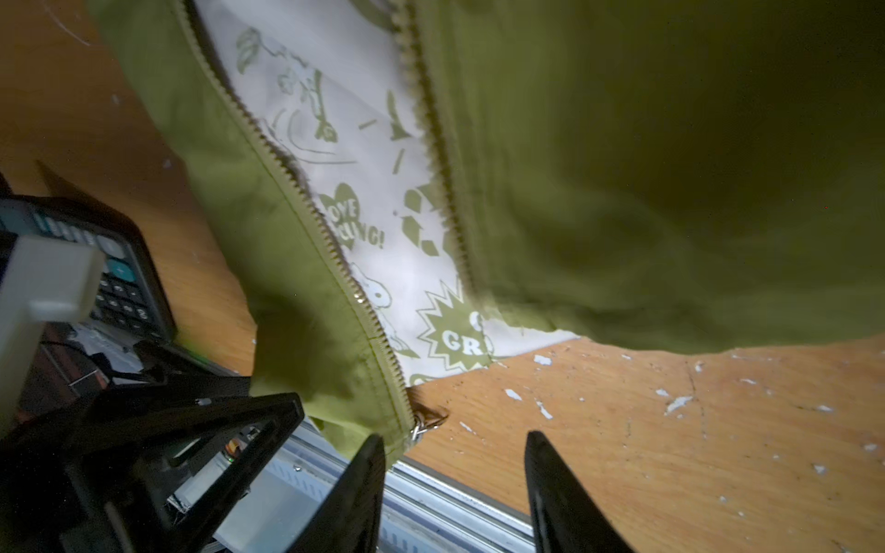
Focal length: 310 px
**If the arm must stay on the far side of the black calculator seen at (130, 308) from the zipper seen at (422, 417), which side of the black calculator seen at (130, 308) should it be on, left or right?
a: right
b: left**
b

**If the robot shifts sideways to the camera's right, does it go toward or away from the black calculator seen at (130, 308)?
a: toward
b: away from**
b

